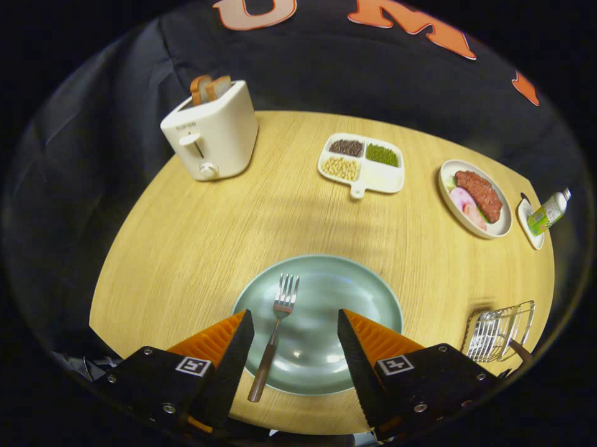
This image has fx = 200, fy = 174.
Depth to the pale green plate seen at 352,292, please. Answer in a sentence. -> The range from the camera to the pale green plate seen at 352,292 is 24.5 cm.
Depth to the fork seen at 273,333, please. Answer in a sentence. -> The range from the camera to the fork seen at 273,333 is 20.8 cm.
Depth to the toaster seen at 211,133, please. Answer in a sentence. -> The range from the camera to the toaster seen at 211,133 is 27.1 cm.
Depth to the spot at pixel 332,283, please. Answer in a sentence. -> The range from the camera to the spot at pixel 332,283 is 25.4 cm.
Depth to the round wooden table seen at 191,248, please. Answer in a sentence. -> The range from the camera to the round wooden table seen at 191,248 is 30.9 cm.
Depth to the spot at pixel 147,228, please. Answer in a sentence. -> The range from the camera to the spot at pixel 147,228 is 34.0 cm.
